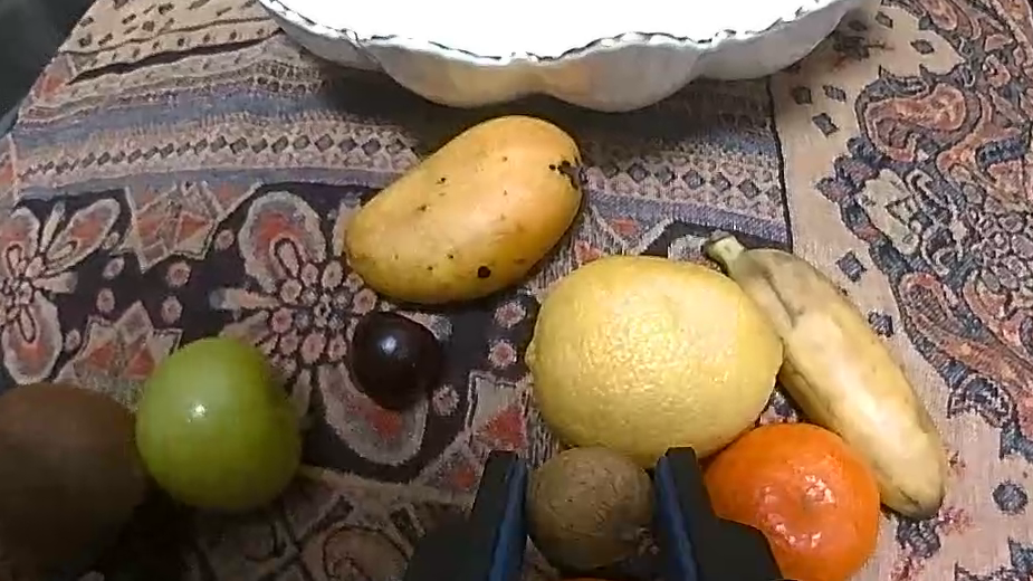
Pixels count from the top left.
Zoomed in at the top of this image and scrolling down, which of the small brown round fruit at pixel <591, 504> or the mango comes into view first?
the mango
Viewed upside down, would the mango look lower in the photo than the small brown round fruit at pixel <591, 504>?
yes
